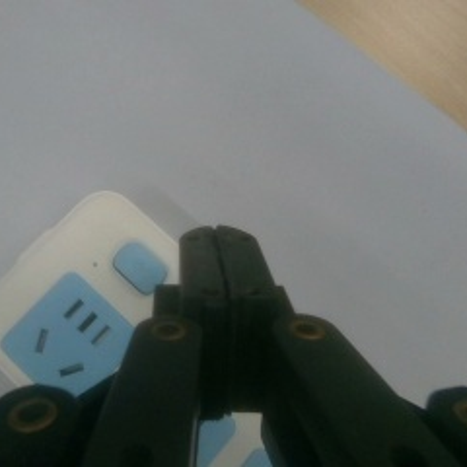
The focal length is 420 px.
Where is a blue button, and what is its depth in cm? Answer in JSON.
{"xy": [141, 265], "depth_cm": 14.6}
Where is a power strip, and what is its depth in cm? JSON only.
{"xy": [57, 322], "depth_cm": 14.1}
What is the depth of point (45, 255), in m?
0.15
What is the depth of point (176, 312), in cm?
8.7
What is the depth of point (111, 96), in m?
0.19
